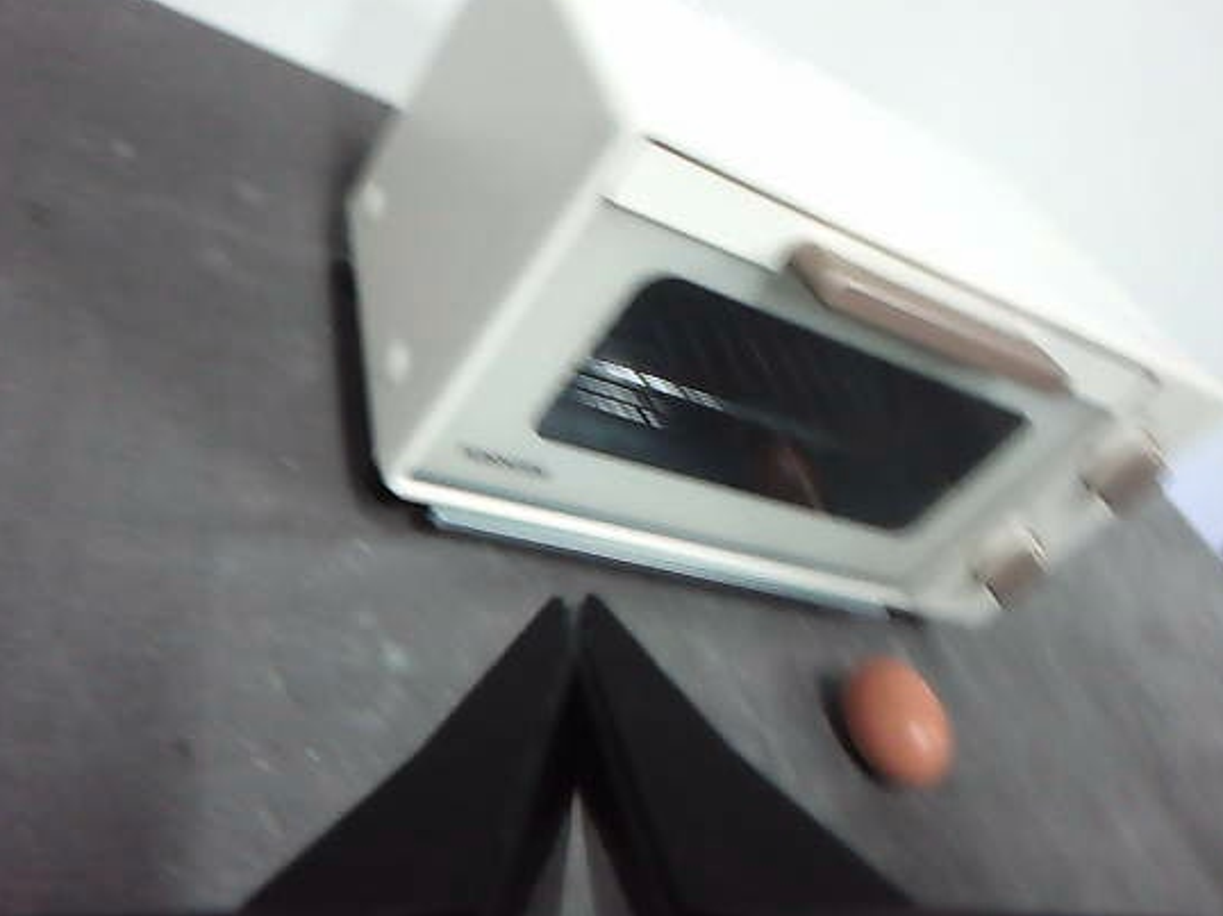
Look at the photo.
Q: distance from camera to the tan handle at 844,285?
A: 34.5 centimetres
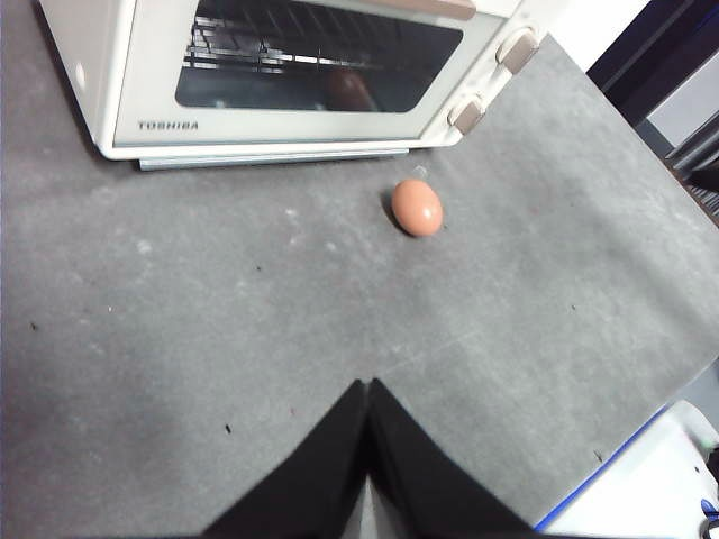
Q: distance from camera to the egg at 418,212?
A: 47.7 centimetres
